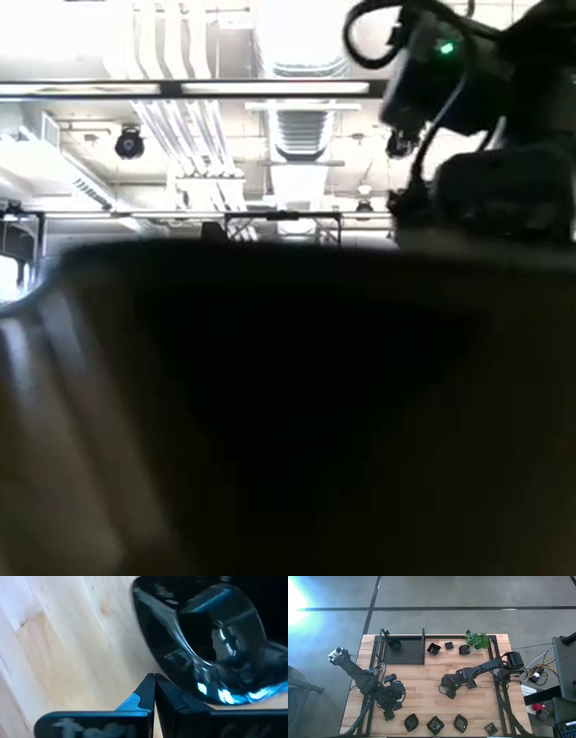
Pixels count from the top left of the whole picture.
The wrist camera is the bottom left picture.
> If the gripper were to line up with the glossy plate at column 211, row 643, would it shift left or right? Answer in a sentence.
To bring the tool in line with the glossy plate at column 211, row 643, nudge it right.
